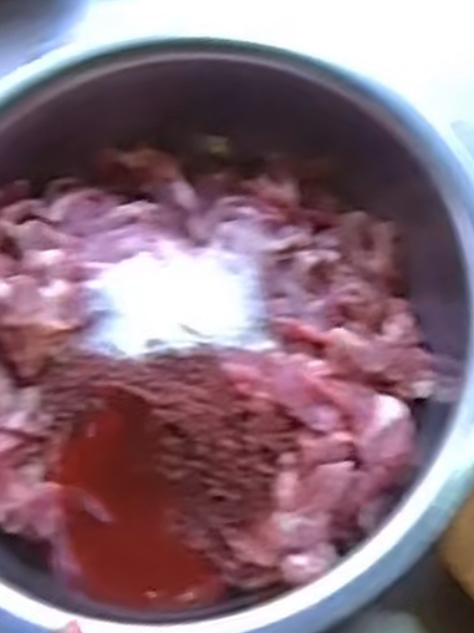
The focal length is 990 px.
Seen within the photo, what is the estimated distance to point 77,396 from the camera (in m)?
0.607

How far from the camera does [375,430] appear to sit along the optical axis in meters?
0.604

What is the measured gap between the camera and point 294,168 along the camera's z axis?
700 mm

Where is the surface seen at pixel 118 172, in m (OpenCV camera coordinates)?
(-0.083, -0.102, 0.703)

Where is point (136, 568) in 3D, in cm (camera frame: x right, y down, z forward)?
(-5.6, 14.0, 60.3)

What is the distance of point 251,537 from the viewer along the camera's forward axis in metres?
0.593

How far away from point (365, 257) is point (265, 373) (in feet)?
0.397

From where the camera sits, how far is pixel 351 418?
603mm

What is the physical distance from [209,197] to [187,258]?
73 millimetres

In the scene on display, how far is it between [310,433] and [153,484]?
94mm

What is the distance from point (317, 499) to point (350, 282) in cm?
14.1

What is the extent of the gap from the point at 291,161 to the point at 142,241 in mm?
132

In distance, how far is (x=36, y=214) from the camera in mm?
670

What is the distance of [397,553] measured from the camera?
1.738 ft

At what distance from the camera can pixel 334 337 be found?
62.9 cm

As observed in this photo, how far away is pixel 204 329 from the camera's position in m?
0.612

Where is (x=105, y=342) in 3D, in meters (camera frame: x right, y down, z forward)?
(-0.078, 0.014, 0.607)

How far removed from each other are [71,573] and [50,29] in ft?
1.497
